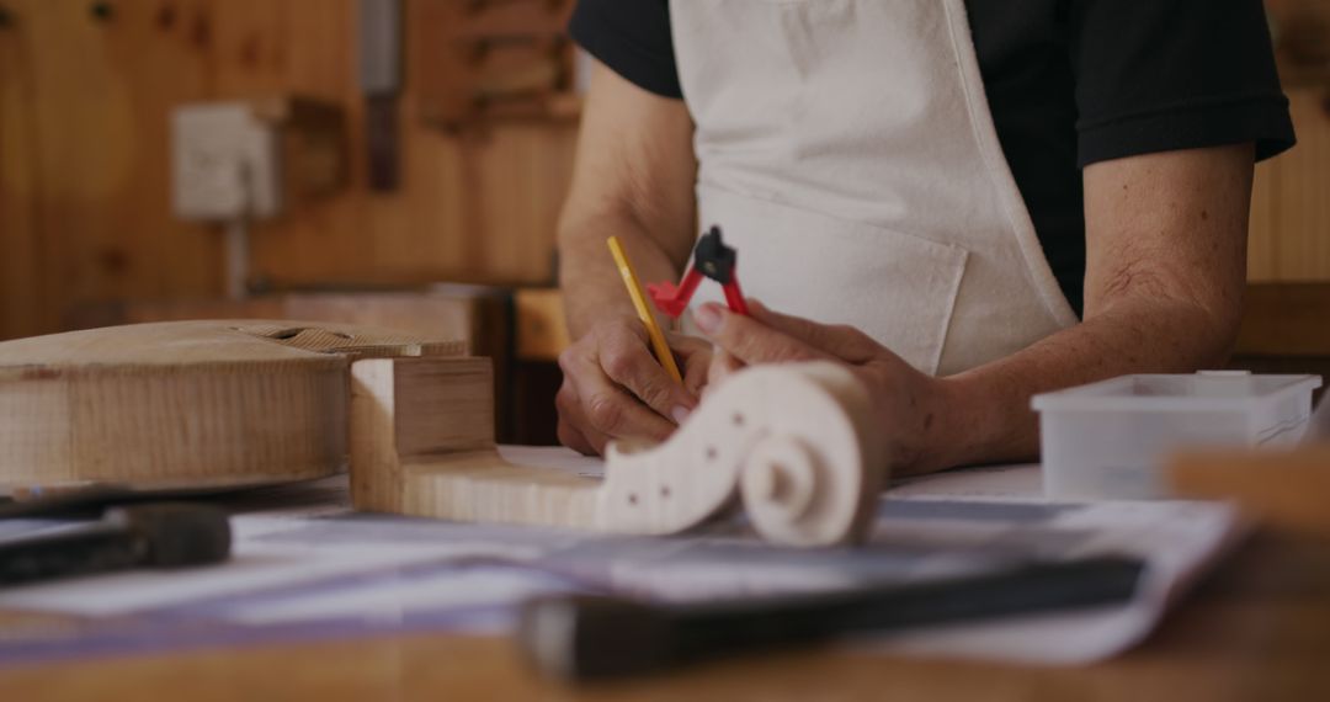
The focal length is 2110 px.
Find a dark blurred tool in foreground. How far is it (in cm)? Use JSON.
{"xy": [796, 616], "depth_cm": 82.8}
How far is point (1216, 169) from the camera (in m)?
1.51
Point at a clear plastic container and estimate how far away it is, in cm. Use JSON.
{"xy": [1158, 427], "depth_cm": 112.9}
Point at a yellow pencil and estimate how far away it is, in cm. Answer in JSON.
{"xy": [644, 308], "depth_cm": 136.9}
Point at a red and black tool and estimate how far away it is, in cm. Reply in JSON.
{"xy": [701, 266], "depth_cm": 109.0}
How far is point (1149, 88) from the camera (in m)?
1.52
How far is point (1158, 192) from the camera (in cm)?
151.0
